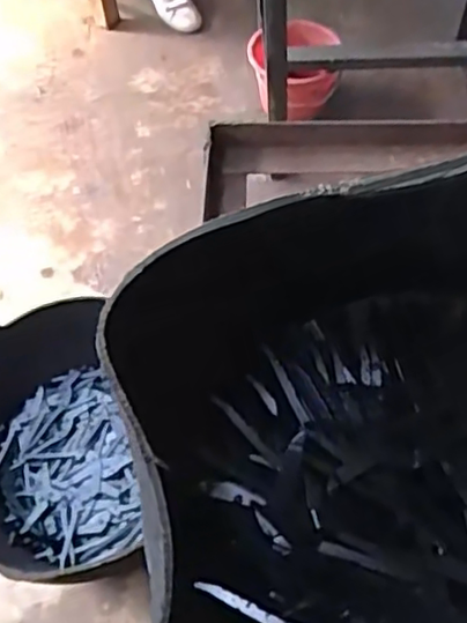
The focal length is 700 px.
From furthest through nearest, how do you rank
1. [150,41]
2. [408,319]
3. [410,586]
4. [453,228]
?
[150,41], [408,319], [453,228], [410,586]

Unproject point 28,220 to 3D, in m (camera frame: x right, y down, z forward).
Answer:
(-0.456, -0.206, 1.574)

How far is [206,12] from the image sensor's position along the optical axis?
199.9cm

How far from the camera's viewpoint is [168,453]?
0.525 metres

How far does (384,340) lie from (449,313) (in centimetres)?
5.6

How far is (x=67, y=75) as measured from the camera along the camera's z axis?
193.9cm

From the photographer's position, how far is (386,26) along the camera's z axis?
1829 mm

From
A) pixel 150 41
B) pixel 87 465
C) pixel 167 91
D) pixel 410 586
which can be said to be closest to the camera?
pixel 410 586

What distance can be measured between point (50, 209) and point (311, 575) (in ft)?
4.220

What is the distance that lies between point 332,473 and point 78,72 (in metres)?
1.757

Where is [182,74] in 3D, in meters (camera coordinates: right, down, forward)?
(-0.133, -0.606, 1.749)

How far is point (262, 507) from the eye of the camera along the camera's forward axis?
47.5 centimetres

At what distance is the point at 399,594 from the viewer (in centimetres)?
44.9

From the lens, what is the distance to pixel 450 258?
0.536 m

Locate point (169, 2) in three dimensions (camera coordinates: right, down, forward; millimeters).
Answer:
(-180, -854, 1870)

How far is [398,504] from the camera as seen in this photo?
466 millimetres

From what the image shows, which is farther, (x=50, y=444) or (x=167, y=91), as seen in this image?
(x=167, y=91)

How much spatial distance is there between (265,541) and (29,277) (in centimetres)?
112.4

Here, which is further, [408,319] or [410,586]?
[408,319]

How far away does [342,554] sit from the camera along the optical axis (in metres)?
0.461

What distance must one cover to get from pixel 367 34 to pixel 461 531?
1664 millimetres

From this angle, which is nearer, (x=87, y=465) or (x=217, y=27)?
(x=87, y=465)

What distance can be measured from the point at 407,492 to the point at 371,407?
6.4cm
